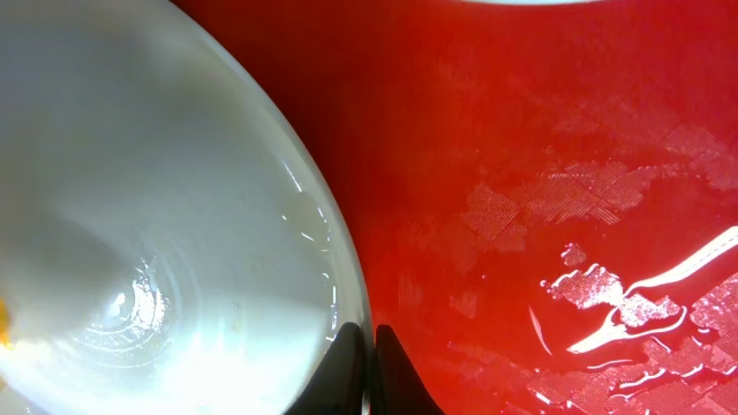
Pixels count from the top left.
Q1. What movement along the gripper's own three axes takes its tips to the white plate located at (167, 160)? Roughly is fine.
A1. Left 2 inches, up 2 inches, forward 1 inch

